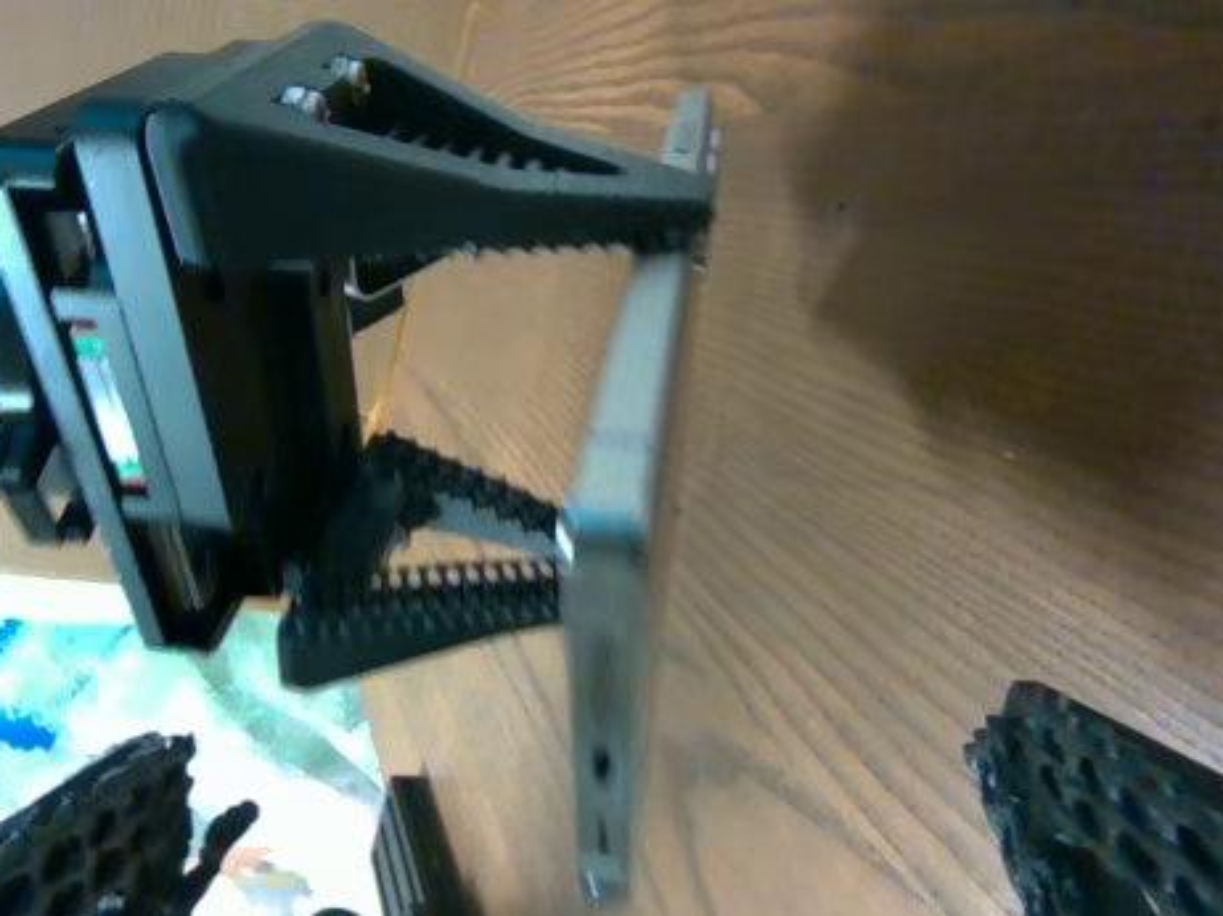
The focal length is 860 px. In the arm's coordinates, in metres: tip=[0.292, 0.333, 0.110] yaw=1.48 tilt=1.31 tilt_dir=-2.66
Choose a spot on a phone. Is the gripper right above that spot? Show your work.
Phone: at (612, 702)
Where the gripper would land: (1211, 846)
Gap right in the picture ≈ 0.002 m
Gap up in the picture ≈ 0.009 m
Picture right, in the arm's axes = (cos(yaw), sin(yaw)) = (cos(1.48), sin(1.48)) = (0.091, 0.996)
Picture up, in the arm's axes = (-sin(yaw), cos(yaw)) = (-0.996, 0.091)
Move = gap right × picture right + gap up × picture up = 0.002 × (0.091, 0.996) + 0.009 × (-0.996, 0.091) = (-0.009, 0.003) m
Goal = tip + move = (0.292, 0.333) + (-0.009, 0.003) = (0.283, 0.336) m
Distance to move = √((-0.009)² + 0.003²) = 0.009 m
Lined up (within 0.02 m)? 0.009 < 0.02, so yes
